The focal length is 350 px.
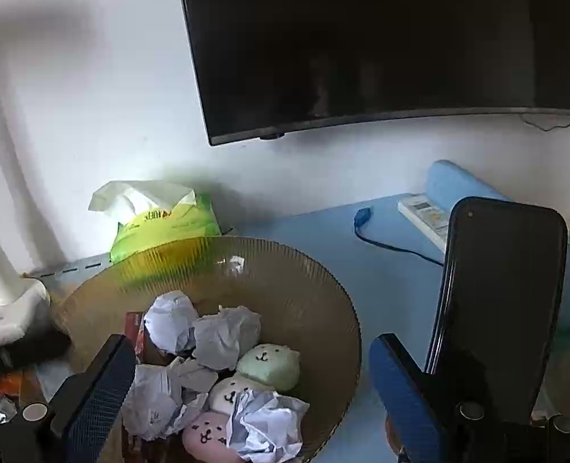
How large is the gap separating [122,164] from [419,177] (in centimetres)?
37.8

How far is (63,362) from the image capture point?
0.796ft

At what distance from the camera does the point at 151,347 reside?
0.28 m

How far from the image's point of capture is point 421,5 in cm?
26.7

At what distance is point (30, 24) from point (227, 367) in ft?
1.33

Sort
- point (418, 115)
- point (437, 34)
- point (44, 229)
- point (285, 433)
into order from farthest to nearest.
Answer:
point (44, 229) > point (418, 115) > point (437, 34) > point (285, 433)

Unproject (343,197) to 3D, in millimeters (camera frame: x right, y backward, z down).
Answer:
(76, -453, -44)

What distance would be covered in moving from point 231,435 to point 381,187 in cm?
36.1

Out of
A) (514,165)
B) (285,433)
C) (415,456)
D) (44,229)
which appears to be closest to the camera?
(415,456)

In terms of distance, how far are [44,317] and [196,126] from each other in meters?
0.29

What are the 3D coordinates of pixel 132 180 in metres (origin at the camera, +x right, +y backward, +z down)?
(-0.179, -0.387, -0.062)

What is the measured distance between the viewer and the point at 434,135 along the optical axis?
0.42m

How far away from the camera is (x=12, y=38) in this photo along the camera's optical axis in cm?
26.3

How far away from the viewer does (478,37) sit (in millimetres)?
291

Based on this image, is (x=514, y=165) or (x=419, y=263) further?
(x=514, y=165)

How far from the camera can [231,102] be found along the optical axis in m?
0.29

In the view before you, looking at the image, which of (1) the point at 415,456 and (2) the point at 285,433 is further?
(2) the point at 285,433

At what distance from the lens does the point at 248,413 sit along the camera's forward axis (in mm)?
193

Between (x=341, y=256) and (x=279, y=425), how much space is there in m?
0.25

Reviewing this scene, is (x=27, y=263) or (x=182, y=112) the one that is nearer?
(x=182, y=112)

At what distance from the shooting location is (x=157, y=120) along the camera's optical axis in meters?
0.35

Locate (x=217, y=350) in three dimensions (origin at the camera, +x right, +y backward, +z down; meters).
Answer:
(-0.050, -0.254, 0.091)
